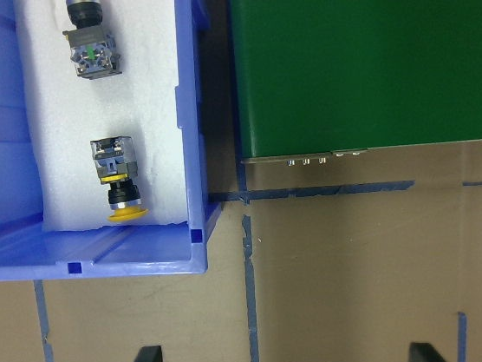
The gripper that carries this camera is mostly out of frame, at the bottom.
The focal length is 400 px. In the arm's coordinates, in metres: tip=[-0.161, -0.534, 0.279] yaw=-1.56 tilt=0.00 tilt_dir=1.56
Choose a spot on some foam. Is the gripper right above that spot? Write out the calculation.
Foam: at (72, 110)
Going straight down, the gripper lands at: (264, 233)
Gap right in the image ~ -0.188 m
Gap up in the image ~ 0.132 m
Image right, in the arm's axes = (cos(yaw), sin(yaw)) = (cos(-1.56), sin(-1.56)) = (0.011, -1.000)
Image up, in the arm's axes = (-sin(yaw), cos(yaw)) = (1.000, 0.011)
Move = gap right * image right + gap up * image up = -0.188 * (0.011, -1.000) + 0.132 * (1.000, 0.011) = (0.130, 0.189) m
Goal = tip + move = (-0.161, -0.534) + (0.130, 0.189) = (-0.031, -0.345) m
Length of the move = sqrt(0.130**2 + 0.189**2) = 0.229 m
Lined up (within 0.02 m)? 0.229 >= 0.02, so no
